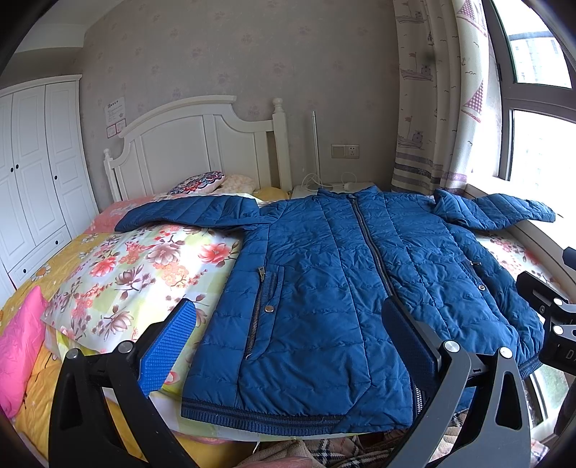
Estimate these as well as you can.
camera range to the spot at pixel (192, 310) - 103 mm
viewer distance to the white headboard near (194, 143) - 1241 mm
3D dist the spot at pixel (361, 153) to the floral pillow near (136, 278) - 1293 mm
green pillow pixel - can't see any green pillow
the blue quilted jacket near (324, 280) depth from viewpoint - 320 mm
